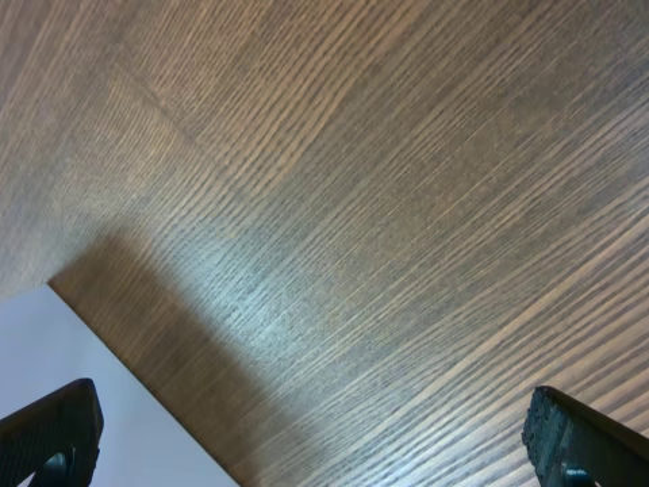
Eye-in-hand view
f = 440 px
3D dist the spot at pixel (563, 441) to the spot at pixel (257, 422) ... 195 mm.
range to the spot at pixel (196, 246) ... 229 mm.
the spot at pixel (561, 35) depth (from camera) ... 164 mm.
